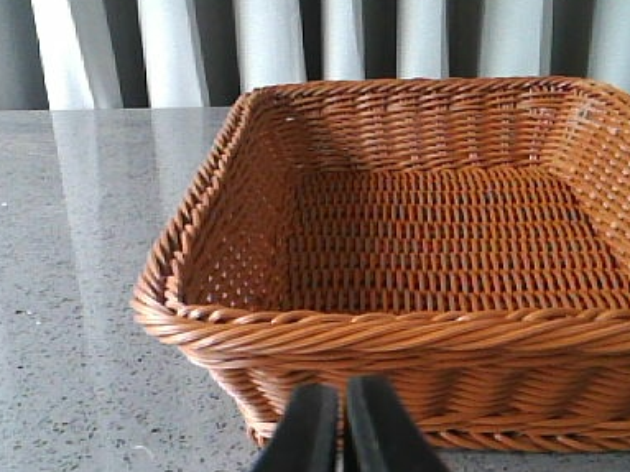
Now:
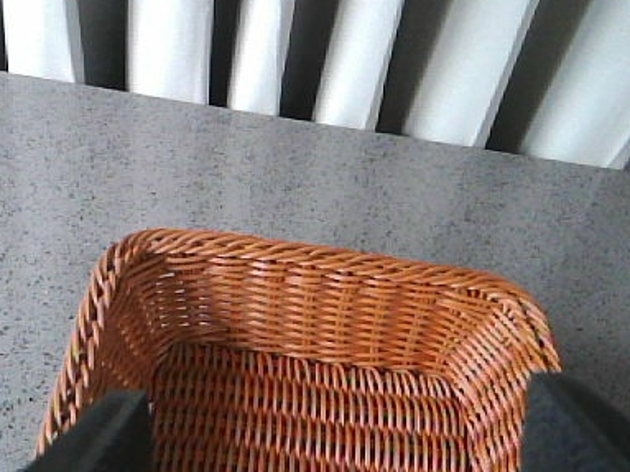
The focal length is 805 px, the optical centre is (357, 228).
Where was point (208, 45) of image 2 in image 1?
[299, 49]
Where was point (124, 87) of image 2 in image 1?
hidden
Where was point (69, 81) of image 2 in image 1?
[198, 105]
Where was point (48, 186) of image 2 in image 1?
[190, 141]
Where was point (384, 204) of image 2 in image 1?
hidden
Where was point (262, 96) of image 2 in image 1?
hidden
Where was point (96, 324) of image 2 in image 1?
[243, 116]
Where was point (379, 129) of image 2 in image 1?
hidden
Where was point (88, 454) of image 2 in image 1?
on the gripper
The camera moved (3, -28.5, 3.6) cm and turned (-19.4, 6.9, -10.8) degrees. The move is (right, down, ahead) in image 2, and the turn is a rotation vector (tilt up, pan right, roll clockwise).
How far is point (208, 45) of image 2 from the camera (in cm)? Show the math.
Match in image 1: (299, 49)
Lens distortion: small
With the camera's turn undone = (299, 49) rotated by (19.4, -6.9, 10.8) degrees = (253, -298)
Disparity in y = -298 - 45 = -343 px
Pixels from centre = -298 - 228 = -526 px
Depth = (focal length * move down - pixels from centre * move ahead) / disparity = (805 * (-28.5) - (-526) * 3.6) / (-343) = (-22942.5 - (-1893.6)) / (-343) = -21048.9 / (-343) = 61.4 cm
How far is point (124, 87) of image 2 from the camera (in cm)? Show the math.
Match in image 1: hidden, so can't triangulate
Estimated depth ≈ 67.3 cm
